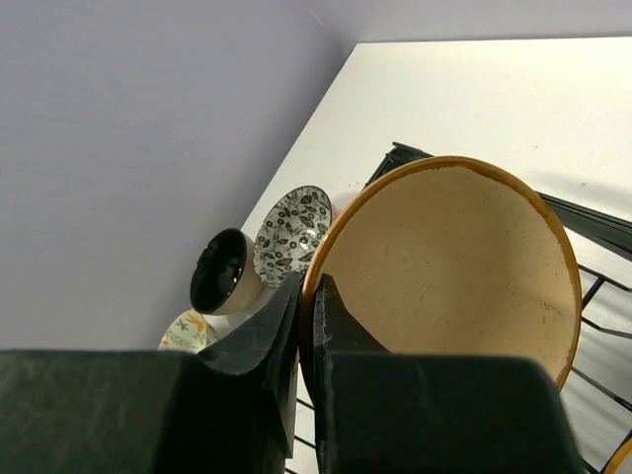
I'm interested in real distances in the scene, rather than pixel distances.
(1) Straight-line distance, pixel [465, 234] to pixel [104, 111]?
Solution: Just about 0.507 m.
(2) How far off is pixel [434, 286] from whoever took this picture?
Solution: Depth: 0.156 m.
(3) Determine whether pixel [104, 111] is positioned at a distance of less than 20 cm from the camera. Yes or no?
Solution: No
